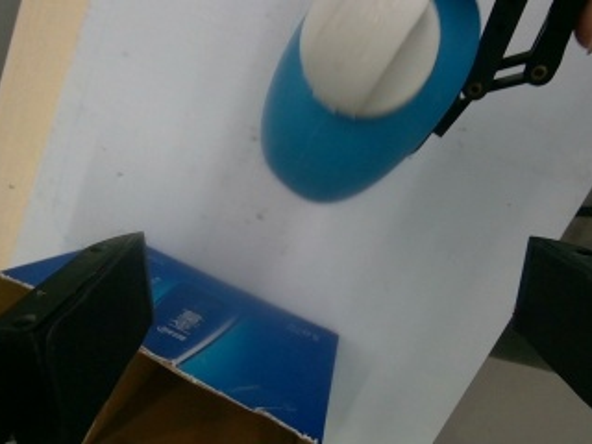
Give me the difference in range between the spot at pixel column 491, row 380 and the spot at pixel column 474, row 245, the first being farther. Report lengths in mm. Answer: around 700mm
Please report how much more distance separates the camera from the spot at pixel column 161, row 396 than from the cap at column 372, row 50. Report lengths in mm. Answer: around 269mm
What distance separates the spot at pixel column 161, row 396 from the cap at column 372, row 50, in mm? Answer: around 359mm
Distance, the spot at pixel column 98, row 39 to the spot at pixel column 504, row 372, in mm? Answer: around 1161mm
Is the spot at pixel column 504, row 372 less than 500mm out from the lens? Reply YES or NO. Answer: NO
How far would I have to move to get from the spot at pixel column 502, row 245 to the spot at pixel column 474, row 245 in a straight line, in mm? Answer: around 24mm
